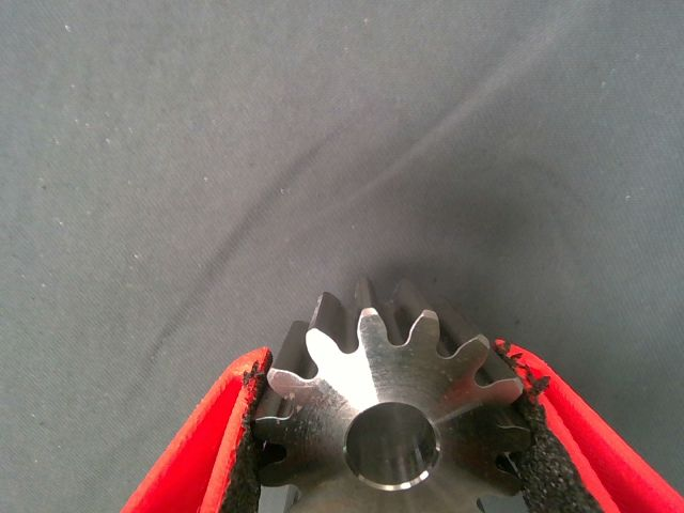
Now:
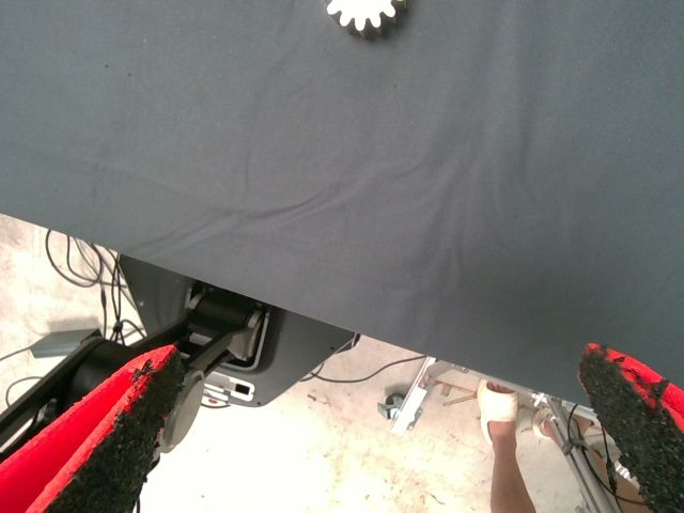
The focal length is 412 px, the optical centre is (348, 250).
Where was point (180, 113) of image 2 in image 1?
out of view
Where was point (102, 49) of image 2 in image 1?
out of view
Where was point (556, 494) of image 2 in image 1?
out of view
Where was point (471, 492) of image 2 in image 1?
out of view
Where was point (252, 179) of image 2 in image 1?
out of view
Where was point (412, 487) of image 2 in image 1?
out of view
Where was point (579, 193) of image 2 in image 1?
out of view
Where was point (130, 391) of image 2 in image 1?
on the gripper
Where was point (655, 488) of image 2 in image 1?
on the gripper
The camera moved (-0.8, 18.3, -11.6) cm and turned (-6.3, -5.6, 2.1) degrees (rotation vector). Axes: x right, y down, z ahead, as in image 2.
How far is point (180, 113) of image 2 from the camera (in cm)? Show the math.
Same point in image 1: out of view, so can't triangulate
Depth ≈ 30.3 cm
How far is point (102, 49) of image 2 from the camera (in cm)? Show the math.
Same point in image 1: out of view, so can't triangulate
Depth ≈ 29.3 cm
